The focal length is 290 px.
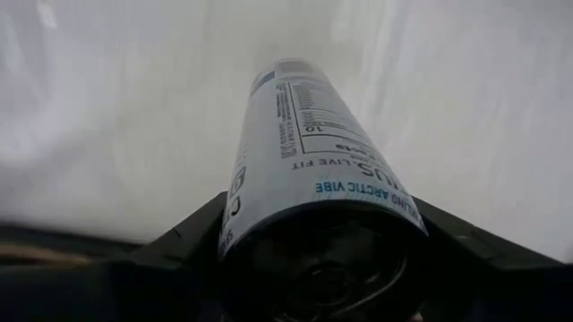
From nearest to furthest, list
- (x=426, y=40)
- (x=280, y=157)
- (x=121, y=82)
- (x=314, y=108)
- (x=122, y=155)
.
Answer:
(x=280, y=157) < (x=314, y=108) < (x=426, y=40) < (x=121, y=82) < (x=122, y=155)

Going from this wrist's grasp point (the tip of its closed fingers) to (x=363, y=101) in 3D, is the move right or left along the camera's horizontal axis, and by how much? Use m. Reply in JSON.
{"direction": "right", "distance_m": 0.061}

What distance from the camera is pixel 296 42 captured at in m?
0.245

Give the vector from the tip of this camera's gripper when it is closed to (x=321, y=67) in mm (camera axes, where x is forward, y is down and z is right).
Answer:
(143, -101, 22)

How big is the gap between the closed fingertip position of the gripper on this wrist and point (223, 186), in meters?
0.210

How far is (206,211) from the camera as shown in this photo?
0.087 m

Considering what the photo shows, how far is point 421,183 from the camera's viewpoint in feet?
0.960

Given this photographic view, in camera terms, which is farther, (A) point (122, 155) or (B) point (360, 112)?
(A) point (122, 155)

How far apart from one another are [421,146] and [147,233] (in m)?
0.314

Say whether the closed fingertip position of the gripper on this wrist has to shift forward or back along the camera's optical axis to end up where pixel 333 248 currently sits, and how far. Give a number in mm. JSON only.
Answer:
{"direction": "back", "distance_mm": 41}

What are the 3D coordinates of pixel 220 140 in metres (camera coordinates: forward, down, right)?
(0.285, -0.021, -0.063)

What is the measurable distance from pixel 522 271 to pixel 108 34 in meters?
0.307

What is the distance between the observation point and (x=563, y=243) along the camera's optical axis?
31.2 cm

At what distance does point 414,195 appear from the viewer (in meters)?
0.298

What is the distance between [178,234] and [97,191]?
0.304m

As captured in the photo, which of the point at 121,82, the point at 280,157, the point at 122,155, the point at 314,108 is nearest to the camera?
the point at 280,157

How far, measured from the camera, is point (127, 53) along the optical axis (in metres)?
0.255

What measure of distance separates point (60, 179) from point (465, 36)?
418 mm

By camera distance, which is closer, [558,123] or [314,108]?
[314,108]

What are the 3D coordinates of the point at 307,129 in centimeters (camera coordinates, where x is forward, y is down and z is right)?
(9.1, -1.0, 0.7)

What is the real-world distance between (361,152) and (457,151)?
24.0 centimetres

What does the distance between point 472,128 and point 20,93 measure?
1.405 ft

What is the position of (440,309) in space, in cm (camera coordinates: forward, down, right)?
(7.4, 3.8, 4.0)

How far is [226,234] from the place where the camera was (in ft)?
0.239

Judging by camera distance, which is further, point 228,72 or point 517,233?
point 517,233

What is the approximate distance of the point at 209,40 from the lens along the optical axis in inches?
9.74

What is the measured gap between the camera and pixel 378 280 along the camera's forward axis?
74 millimetres
